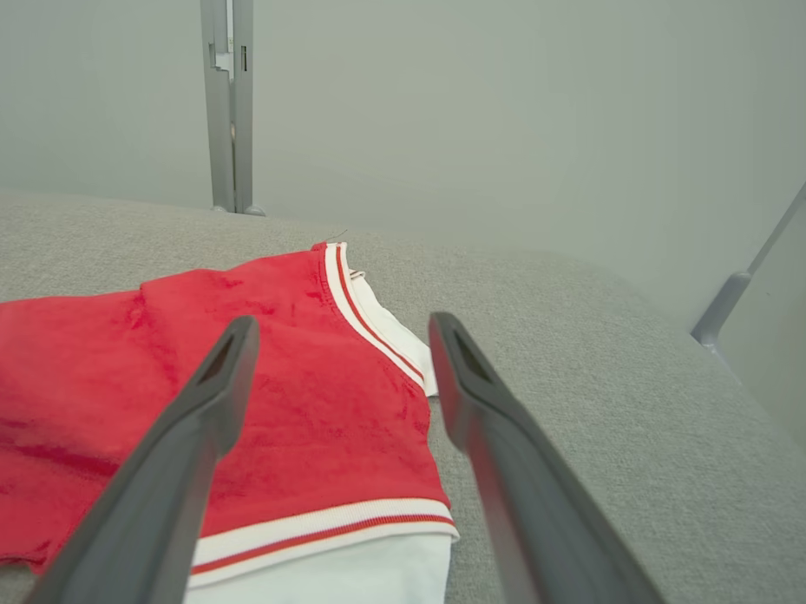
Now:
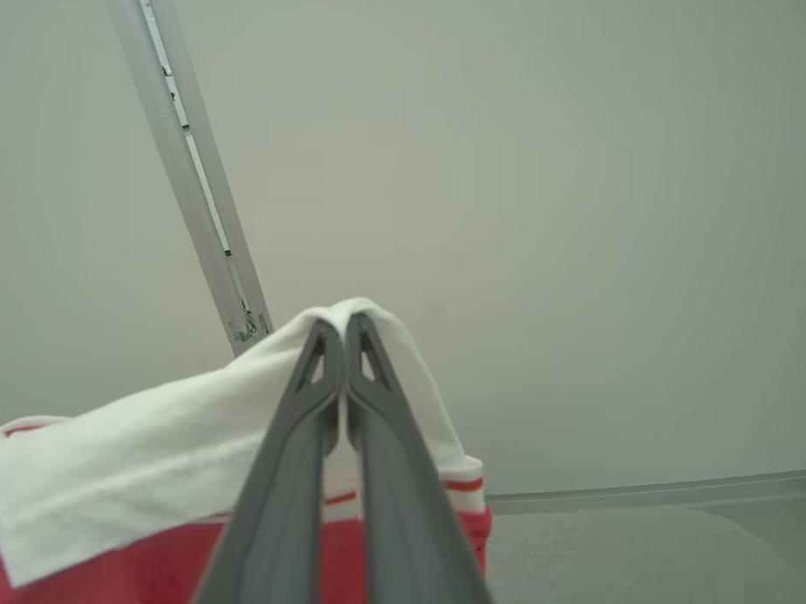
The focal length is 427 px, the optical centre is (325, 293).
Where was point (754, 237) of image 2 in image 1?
[692, 93]
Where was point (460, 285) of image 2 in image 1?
[448, 73]
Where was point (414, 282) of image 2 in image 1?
[408, 59]
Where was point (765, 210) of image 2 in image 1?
[708, 70]
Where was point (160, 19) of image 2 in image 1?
out of view
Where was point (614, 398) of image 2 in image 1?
[541, 223]
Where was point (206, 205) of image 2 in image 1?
out of view
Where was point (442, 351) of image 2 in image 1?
[413, 141]
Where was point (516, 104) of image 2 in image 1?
out of view
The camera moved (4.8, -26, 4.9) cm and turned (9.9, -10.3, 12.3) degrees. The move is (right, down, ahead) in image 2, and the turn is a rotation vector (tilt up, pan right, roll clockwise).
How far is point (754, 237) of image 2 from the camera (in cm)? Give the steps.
Match in image 1: (692, 93)
Lens distortion: too large to triangulate
Depth by eye ≈ 54.0 cm
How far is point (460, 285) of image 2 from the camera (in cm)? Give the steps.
Match in image 1: (448, 73)
Lens distortion: small
Corrected for the turn = (448, 73) rotated by (-9.9, 10.3, -12.3) degrees = (480, 121)
Shift in y = 121 - 285 = -164 px
Pixels from centre = 121 - 293 = -172 px
Depth = (focal length · move down - pixels from centre · move ahead) / shift = (427 · (-26) - (-172) · 4.9) / (-164) = (-11102 - (-842.8)) / (-164) = -10259.2 / (-164) = 62.6 cm
